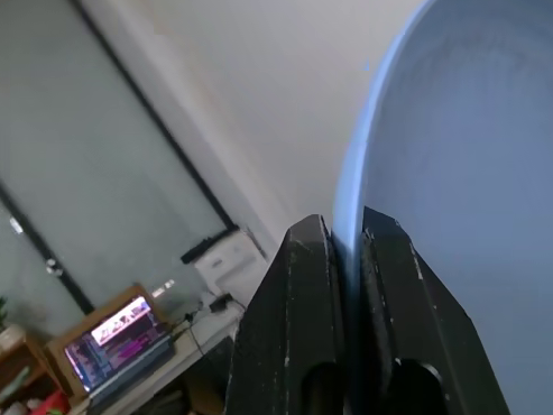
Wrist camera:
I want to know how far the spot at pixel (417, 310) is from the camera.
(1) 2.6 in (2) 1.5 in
(1)
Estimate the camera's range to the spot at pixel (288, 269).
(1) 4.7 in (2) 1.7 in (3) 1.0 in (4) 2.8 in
(4)
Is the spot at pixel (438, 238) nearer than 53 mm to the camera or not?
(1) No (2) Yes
(1)
